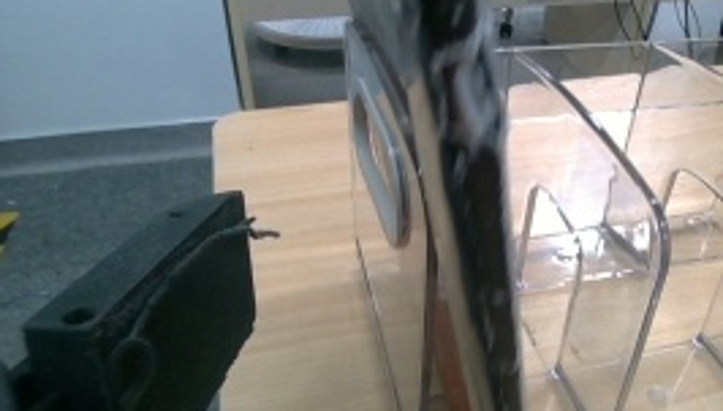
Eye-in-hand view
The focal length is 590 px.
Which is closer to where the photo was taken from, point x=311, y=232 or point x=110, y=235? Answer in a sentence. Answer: Of point x=311, y=232 and point x=110, y=235, the lower depth value goes to point x=311, y=232.
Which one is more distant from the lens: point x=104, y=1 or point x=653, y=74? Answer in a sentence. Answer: In this photo, of point x=104, y=1 and point x=653, y=74, the more distant one is point x=104, y=1.
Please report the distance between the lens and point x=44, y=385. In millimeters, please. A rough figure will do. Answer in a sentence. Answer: The estimated depth of point x=44, y=385 from the camera is 66 millimetres.
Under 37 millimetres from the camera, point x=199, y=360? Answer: no
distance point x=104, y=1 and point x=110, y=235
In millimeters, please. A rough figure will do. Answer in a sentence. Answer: From point x=104, y=1 to point x=110, y=235 it is 530 millimetres.
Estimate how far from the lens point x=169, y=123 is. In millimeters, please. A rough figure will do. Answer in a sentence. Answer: The camera is separated from point x=169, y=123 by 1600 millimetres.
